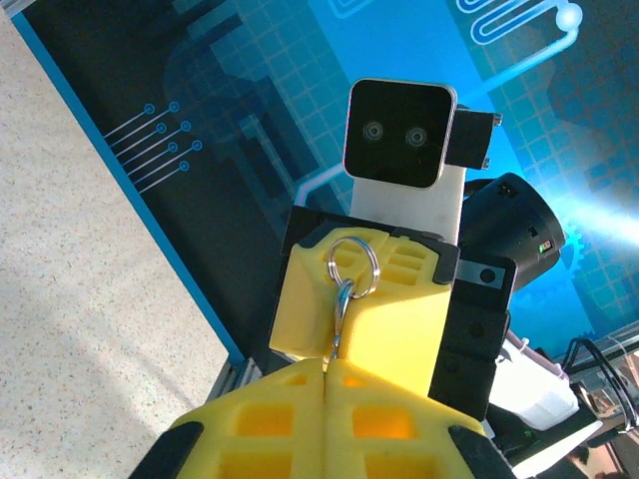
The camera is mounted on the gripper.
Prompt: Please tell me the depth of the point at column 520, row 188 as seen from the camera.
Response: 22.2 centimetres

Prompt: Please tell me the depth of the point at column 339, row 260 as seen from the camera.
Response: 11.9 centimetres

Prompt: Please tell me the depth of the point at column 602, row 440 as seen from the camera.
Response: 44.0 centimetres

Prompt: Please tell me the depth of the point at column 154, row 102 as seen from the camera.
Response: 65.9 centimetres

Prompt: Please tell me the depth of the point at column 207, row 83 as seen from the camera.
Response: 65.0 centimetres

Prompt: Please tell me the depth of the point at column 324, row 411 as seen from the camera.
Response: 6.7 centimetres

